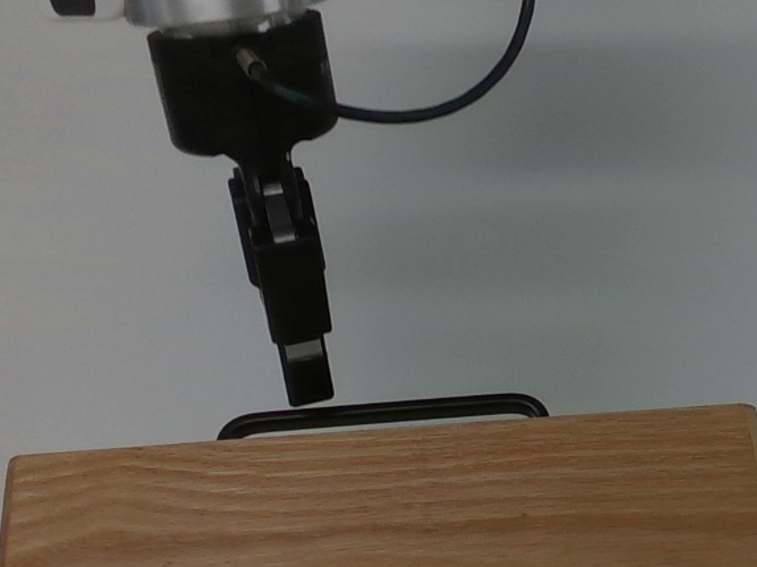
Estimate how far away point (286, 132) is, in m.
0.504
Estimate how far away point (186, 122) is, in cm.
50.3
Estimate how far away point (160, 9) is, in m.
0.476
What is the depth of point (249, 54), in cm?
53.4
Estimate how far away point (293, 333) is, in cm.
52.8
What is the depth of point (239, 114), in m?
0.496
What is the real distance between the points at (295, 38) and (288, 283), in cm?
10.3
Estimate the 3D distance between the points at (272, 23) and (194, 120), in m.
0.053
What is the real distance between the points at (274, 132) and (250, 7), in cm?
5.4
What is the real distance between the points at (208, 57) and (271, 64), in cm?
2.6
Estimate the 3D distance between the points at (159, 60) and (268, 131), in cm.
5.6
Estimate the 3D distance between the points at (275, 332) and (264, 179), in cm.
6.8
